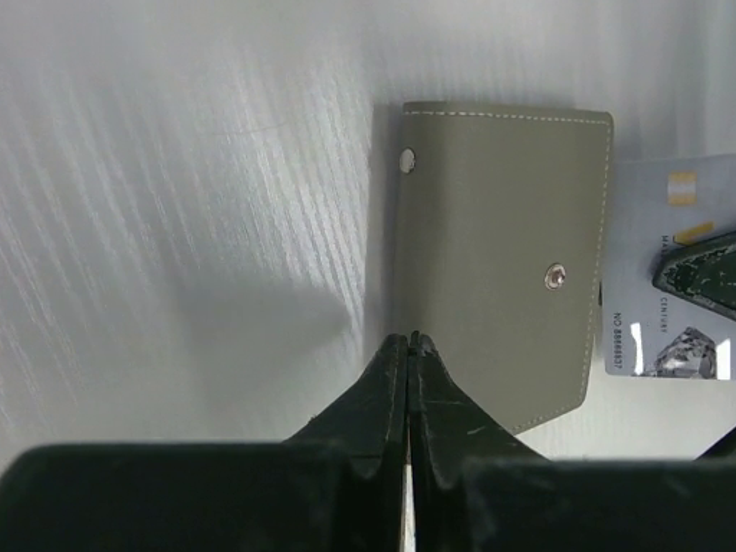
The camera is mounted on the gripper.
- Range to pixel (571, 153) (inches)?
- 6.7in
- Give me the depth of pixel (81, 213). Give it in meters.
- 0.125m
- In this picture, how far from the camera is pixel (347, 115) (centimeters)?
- 15.0cm
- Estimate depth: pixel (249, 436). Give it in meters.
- 0.155m
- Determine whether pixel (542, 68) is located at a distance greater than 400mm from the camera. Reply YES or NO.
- NO
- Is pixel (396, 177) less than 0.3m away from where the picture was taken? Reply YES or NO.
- YES
